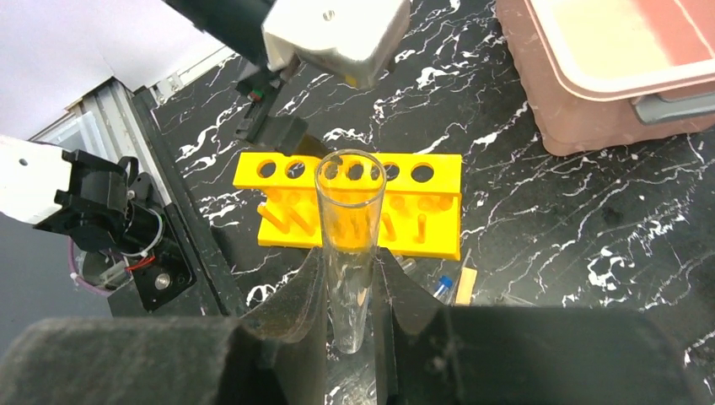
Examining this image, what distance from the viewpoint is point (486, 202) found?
1.342ft

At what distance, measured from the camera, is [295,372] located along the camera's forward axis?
0.073 metres

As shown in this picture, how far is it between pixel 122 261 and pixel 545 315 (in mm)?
546

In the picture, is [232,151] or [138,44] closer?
[232,151]

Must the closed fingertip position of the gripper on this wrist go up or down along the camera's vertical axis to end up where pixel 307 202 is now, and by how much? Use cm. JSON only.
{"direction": "up", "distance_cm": 2.4}

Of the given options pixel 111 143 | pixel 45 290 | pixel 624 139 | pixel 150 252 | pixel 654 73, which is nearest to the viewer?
pixel 654 73

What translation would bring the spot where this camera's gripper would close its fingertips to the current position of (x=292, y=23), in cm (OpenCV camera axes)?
(-2.5, -9.2, -0.3)

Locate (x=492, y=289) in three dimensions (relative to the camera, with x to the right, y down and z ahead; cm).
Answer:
(13.8, 8.5, 37.2)

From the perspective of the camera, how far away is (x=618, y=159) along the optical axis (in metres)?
0.397

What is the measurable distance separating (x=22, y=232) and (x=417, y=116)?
0.600 metres

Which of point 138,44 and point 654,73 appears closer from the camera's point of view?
point 654,73

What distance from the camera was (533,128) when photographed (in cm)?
43.3

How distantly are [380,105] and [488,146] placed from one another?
15.1 cm

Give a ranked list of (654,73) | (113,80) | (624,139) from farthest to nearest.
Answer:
(113,80) → (624,139) → (654,73)

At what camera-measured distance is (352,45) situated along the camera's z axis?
139mm

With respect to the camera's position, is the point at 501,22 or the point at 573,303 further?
the point at 501,22

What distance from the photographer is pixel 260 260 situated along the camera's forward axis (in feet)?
1.441

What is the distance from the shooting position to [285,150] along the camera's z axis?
199mm

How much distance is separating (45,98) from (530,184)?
2.418 feet

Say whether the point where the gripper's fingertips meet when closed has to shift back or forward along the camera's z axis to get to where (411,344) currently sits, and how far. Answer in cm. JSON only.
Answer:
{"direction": "back", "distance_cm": 8.6}

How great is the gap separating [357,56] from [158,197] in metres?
0.465

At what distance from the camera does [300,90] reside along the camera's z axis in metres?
0.530

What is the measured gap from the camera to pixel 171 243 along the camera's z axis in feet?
1.532

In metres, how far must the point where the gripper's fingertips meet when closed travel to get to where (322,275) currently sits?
0.028

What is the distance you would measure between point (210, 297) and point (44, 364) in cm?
44.3

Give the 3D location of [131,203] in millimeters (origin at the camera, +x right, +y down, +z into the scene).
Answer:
(-263, -3, 420)

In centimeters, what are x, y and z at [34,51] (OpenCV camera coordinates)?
(-47.5, -22.8, 53.1)
